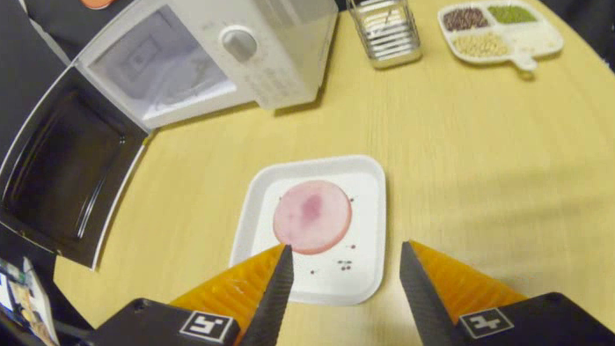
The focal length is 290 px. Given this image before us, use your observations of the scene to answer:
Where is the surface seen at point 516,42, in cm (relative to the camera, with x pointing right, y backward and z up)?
(25.3, -23.6, 17.2)

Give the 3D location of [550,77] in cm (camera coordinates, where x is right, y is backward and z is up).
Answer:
(26.9, -20.7, 11.0)

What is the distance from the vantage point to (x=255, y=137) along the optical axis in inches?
14.75

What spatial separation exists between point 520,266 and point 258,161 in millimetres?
307

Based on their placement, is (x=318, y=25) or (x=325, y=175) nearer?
(x=325, y=175)

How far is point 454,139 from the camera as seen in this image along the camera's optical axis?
0.24 m

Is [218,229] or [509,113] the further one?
[218,229]

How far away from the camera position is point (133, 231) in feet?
1.30

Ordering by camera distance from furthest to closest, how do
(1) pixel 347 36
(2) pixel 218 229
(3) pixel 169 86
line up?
(3) pixel 169 86
(1) pixel 347 36
(2) pixel 218 229

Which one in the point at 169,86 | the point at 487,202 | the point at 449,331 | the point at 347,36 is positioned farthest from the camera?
the point at 169,86

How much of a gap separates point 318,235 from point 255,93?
0.21 m

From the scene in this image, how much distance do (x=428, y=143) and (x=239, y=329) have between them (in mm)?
239

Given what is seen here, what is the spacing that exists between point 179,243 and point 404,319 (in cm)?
28.3

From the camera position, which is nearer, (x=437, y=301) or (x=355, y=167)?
(x=437, y=301)

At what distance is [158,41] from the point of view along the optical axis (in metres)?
0.50

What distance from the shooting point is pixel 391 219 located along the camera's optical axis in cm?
23.2

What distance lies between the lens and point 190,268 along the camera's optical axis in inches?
11.94

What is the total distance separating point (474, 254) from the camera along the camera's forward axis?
0.597 ft

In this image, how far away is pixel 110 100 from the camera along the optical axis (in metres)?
0.44

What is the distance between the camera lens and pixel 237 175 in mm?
351

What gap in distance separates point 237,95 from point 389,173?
0.26 m

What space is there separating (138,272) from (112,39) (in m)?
0.39

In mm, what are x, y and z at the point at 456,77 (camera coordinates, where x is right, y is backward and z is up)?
(170, -272, 120)
